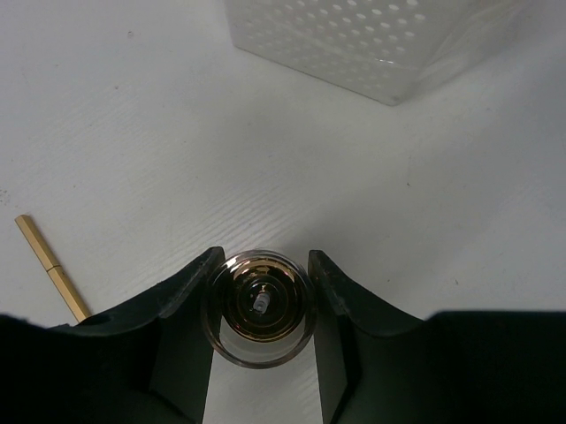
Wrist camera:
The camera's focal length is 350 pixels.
In this image, which is closer: the spot at pixel x=143, y=404 or the spot at pixel x=288, y=176? the spot at pixel x=143, y=404
How far is the spot at pixel x=288, y=176 away from the spot at pixel x=143, y=404? Measure in mm. around 168 mm
Report the depth value at the spot at pixel x=417, y=151. Measure in mm. around 224 mm
Please tell me the depth of the spot at pixel x=215, y=293 as seen from the camera. Measure in mm. around 118 mm
Find the depth of the spot at pixel x=305, y=80. Measure in mm. around 228 mm
Depth estimate for the spot at pixel x=169, y=260, please. Measure in mm. around 215 mm
